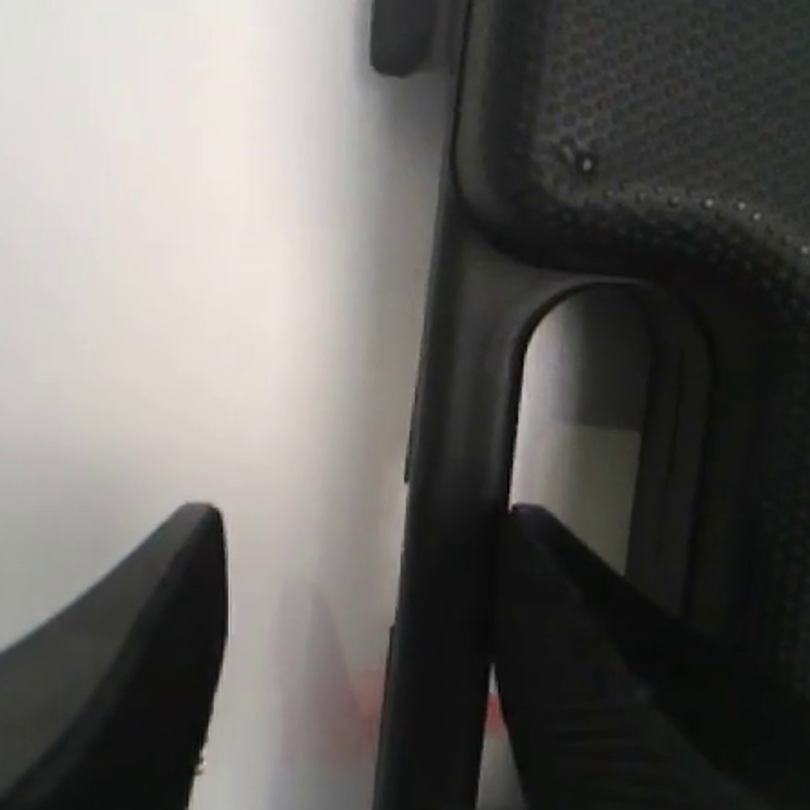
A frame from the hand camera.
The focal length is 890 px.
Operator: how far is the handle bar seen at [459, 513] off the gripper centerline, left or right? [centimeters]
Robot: Right by 1.3 cm
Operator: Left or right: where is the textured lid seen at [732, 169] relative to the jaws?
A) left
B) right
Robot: B
